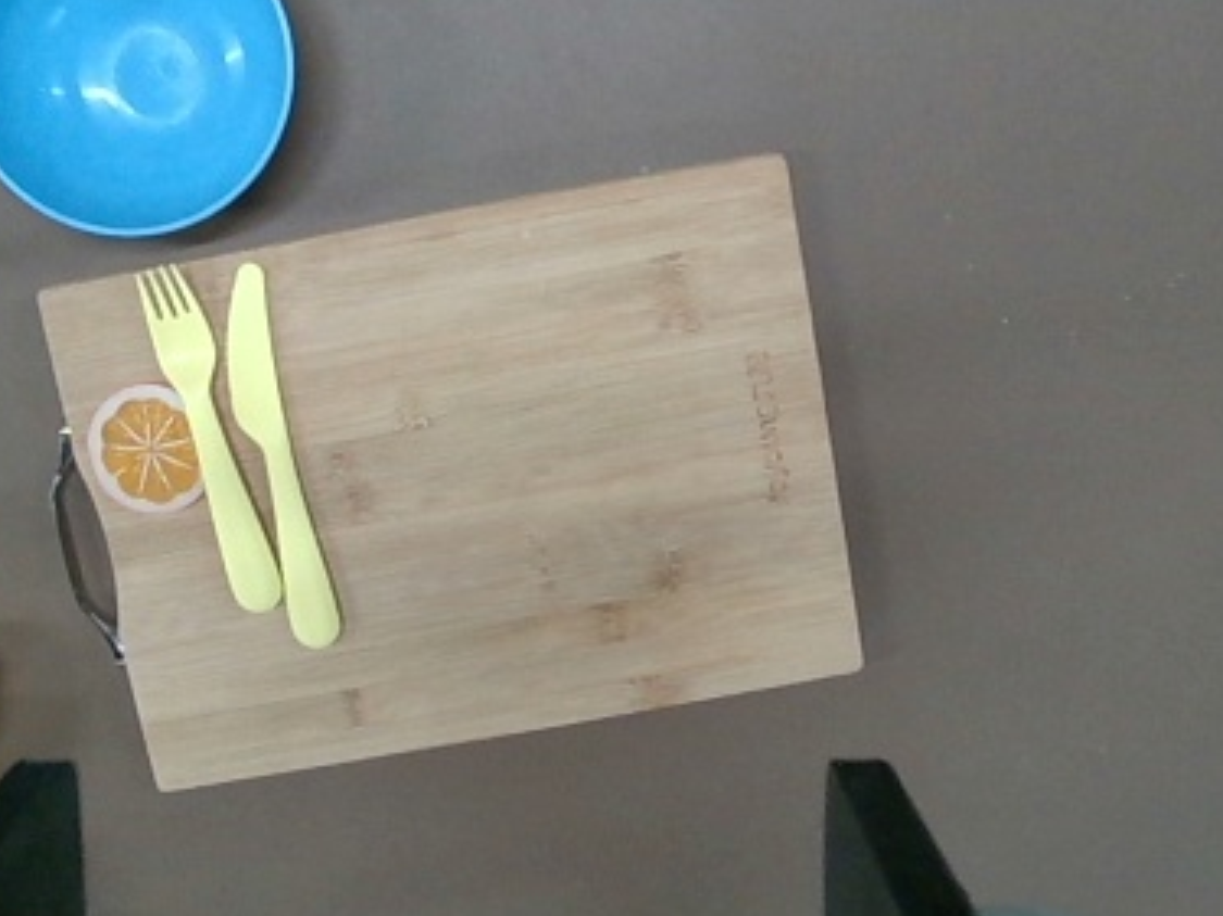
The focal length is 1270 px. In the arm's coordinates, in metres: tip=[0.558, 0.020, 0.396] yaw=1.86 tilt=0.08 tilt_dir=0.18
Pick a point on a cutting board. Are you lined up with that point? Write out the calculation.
Cutting board: pixel (559, 392)
Where the gripper would land: (519, 306)
Error right in the image ≈ 0.017 m
Error up in the image ≈ -0.038 m
Image right, in the arm's axes = (cos(yaw), sin(yaw)) = (cos(1.86), sin(1.86)) = (-0.285, 0.958)
Image up, in the arm's axes = (-sin(yaw), cos(yaw)) = (-0.958, -0.285)
Move = error right * image right + error up * image up = 0.017 * (-0.285, 0.958) + (-0.038) * (-0.958, -0.285) = (0.032, 0.027) m
Target = tip + move = (0.558, 0.020) + (0.032, 0.027) = (0.590, 0.047) m
Length of the move = sqrt(0.032^2 + 0.027^2) = 0.042 m
Lined up (within 0.02 m)? 0.042 >= 0.02, so no
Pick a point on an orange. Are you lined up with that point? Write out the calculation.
Orange: pixel (145, 458)
Where the gripper would land: (519, 306)
Error right in the image ≈ -0.166 m
Error up in the image ≈ -0.063 m
Image right, in the arm's axes = (cos(yaw), sin(yaw)) = (cos(1.86), sin(1.86)) = (-0.285, 0.958)
Image up, in the arm's axes = (-sin(yaw), cos(yaw)) = (-0.958, -0.285)
Move = error right * image right + error up * image up = -0.166 * (-0.285, 0.958) + (-0.063) * (-0.958, -0.285) = (0.108, -0.141) m
Target = tip + move = (0.558, 0.020) + (0.108, -0.141) = (0.666, -0.121) m
Length of the move = sqrt(0.108^2 + (-0.141)^2) = 0.178 m
Lined up (within 0.02 m)? 0.178 >= 0.02, so no
